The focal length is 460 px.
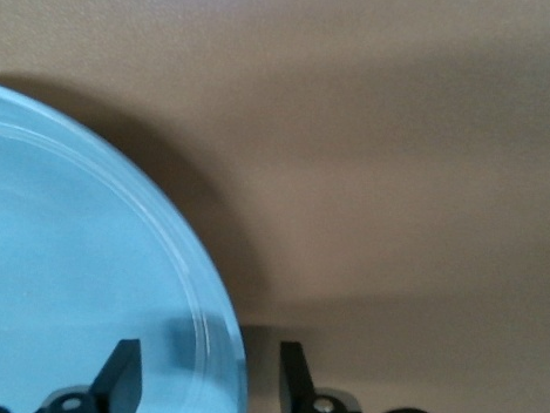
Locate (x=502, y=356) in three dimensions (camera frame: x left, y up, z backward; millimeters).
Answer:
(-80, -53, -166)

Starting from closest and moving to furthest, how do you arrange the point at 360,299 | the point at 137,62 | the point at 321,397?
the point at 321,397 → the point at 137,62 → the point at 360,299

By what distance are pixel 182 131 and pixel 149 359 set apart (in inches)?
3.36

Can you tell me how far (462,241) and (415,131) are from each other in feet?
0.132

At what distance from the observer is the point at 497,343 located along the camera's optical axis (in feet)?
0.541

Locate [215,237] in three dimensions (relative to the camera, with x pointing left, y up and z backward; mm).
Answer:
(21, -11, -157)

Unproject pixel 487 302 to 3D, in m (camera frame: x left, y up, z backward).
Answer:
(-0.072, -0.033, -0.160)

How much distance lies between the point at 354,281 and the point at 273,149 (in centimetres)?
5.4

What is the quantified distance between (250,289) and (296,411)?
0.052 m

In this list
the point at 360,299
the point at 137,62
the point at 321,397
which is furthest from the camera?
the point at 360,299

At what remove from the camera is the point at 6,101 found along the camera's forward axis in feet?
0.408

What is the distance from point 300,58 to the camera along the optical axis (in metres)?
0.137

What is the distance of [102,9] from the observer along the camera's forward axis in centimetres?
13.5

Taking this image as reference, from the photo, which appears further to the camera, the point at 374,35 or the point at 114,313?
the point at 114,313

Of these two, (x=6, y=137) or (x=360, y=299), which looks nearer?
(x=6, y=137)

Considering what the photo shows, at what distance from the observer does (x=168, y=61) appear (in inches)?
5.47

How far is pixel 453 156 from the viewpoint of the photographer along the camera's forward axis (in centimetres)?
14.4

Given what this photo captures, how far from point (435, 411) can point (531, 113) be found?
11.2cm

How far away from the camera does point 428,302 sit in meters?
0.161

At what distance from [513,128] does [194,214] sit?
104mm

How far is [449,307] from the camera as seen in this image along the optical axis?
161 mm

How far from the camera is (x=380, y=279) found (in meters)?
0.159
